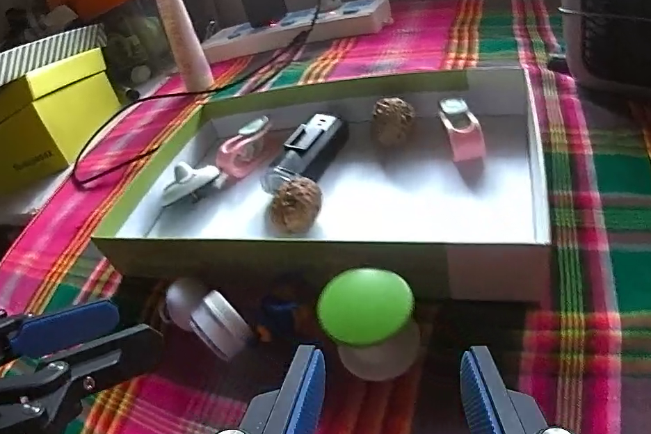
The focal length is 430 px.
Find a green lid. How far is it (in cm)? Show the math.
Location: (366, 306)
Edges: (317, 307), (412, 307)
Size in the image = 412 - 317 = 95 px
Real size ≈ 3.4 cm
Depth = focal length · real size / size in the image = 430 · 3.4 / 95 = 15.4 cm
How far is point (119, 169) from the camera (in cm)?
34.0
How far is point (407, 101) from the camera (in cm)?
26.6
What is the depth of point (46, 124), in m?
0.36
